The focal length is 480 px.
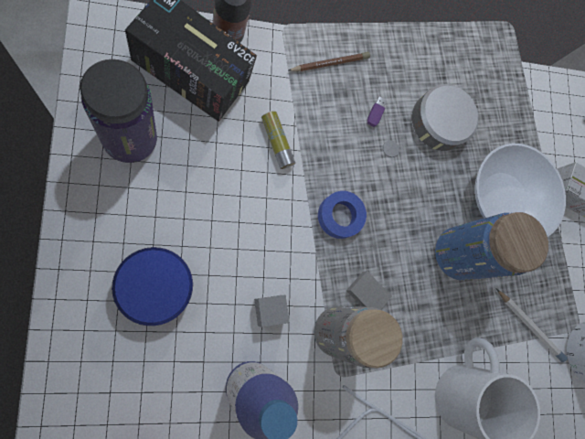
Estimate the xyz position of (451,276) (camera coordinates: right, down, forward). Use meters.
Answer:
(0.206, 0.074, 0.626)

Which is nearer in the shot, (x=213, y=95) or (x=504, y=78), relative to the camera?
(x=213, y=95)

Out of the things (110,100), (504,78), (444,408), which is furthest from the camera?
(504,78)

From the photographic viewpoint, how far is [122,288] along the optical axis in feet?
1.679

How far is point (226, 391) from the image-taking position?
1.778 ft

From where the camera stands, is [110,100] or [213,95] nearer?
[110,100]

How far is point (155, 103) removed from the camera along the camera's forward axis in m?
0.589

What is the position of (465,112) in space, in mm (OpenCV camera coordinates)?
(231, -142, 644)

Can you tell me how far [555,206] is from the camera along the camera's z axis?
0.655 meters

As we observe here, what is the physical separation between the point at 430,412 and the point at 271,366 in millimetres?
209

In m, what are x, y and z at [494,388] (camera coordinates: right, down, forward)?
(0.254, 0.212, 0.606)

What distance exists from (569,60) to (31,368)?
1.789m

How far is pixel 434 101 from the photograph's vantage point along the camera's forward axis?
636mm

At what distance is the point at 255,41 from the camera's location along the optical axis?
2.073ft

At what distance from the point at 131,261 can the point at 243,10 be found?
0.311 m

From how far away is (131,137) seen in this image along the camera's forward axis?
1.590 feet

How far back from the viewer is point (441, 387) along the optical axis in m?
0.596

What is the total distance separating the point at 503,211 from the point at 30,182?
821mm

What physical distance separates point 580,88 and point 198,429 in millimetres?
727

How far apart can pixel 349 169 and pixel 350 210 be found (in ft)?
0.181

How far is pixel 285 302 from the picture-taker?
0.551 meters

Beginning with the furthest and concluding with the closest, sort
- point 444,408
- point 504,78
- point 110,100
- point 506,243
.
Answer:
point 504,78
point 444,408
point 506,243
point 110,100

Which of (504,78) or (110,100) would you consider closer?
(110,100)
